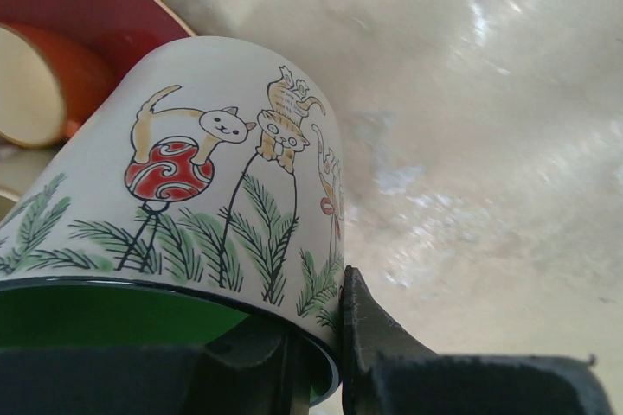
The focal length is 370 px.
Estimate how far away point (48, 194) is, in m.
0.087
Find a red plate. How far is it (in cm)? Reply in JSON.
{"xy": [123, 28], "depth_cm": 22.7}
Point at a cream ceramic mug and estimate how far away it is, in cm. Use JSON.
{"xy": [183, 202], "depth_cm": 8.5}
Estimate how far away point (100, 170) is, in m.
0.089
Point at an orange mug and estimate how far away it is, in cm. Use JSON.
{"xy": [46, 81], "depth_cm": 19.7}
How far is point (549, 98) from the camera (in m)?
0.207
